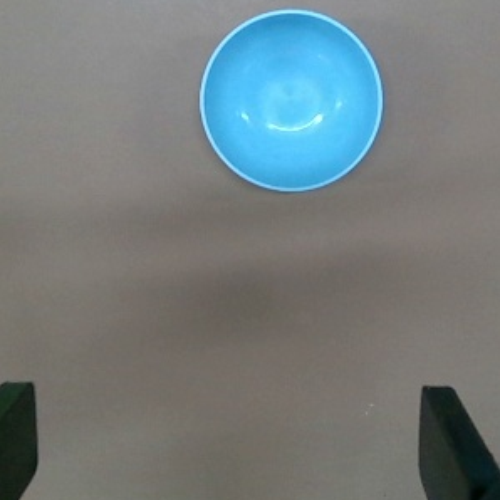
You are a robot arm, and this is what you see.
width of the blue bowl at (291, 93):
14.0 cm
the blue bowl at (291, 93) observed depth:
52.3 cm
